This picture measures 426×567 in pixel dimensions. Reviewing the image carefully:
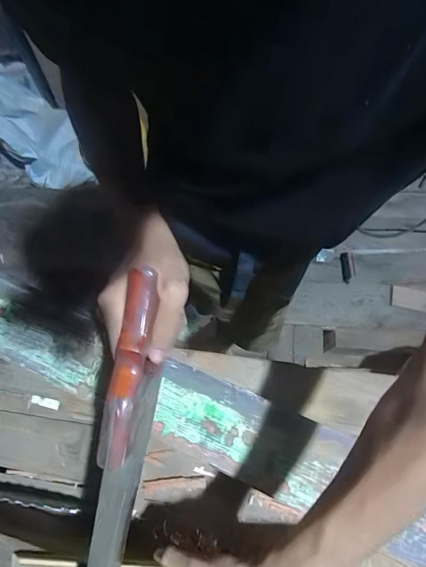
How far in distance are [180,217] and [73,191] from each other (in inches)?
53.74

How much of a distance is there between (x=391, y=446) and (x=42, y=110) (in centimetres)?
164.5

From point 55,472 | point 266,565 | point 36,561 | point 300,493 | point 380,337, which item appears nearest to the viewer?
point 266,565

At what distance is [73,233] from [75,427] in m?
1.25

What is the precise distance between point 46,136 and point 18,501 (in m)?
1.45

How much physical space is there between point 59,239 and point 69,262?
11.8 cm

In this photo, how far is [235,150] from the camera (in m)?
0.45

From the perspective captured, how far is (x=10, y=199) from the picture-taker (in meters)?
1.64

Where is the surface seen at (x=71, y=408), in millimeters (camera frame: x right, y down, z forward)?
(-213, 189, 499)

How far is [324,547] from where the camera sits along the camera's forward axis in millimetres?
250

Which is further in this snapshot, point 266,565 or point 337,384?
point 337,384

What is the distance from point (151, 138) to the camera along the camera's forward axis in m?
0.42

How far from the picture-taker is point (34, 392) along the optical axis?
0.51 metres

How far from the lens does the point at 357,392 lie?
1.648 ft

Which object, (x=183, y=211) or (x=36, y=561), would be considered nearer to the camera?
(x=36, y=561)

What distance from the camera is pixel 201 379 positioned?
1.533ft

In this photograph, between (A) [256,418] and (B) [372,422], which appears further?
(A) [256,418]

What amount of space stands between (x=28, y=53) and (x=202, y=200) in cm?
158.6

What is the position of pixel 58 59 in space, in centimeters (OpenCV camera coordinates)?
(-14.3, -20.3, 34.6)

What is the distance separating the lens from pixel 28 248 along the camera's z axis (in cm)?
152.4

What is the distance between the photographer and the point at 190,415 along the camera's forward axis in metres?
0.45

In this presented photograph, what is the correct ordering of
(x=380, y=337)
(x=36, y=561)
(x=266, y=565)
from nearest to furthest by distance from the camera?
(x=266, y=565) → (x=36, y=561) → (x=380, y=337)

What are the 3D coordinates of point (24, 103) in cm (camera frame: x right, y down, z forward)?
(-70.7, -66.3, 138.0)
